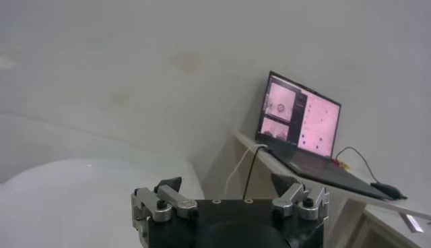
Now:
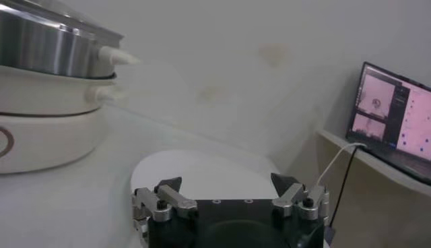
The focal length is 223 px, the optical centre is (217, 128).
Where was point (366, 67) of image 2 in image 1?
[272, 75]
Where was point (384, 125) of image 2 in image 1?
[287, 127]
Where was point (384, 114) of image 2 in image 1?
[288, 117]
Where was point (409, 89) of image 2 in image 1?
[306, 96]
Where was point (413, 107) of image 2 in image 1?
[310, 111]
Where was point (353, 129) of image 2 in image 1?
[262, 131]
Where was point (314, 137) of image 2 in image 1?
[231, 139]
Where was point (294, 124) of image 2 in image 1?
[212, 127]
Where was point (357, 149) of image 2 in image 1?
[259, 150]
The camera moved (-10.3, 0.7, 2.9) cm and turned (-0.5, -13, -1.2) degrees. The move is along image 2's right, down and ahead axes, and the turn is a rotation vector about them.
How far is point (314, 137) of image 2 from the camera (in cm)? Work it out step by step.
In image 1: (231, 139)
Lens distortion: small
With the camera's turn undone = (231, 139) rotated by (0.5, 13, 1.2) degrees = (283, 138)
Disparity in x = 283 - 314 = -31 px
Pixels from centre = 283 - 217 = 66 px
Depth = (focal length × move right - pixels from centre × move ahead) / disparity = (223 × (-10.3) - 66 × 2.9) / (-31) = (-2296.9 - 191.4) / (-31) = -2488.3 / (-31) = 80.3 cm
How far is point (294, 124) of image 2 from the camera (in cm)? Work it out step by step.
In image 1: (212, 127)
Lens distortion: small
With the camera's turn undone = (212, 127) rotated by (0.5, 13, 1.2) degrees = (263, 125)
Disparity in x = 263 - 294 = -31 px
Pixels from centre = 263 - 217 = 46 px
Depth = (focal length × move right - pixels from centre × move ahead) / disparity = (223 × (-10.3) - 46 × 2.9) / (-31) = (-2296.9 - 133.4) / (-31) = -2430.3 / (-31) = 78.4 cm
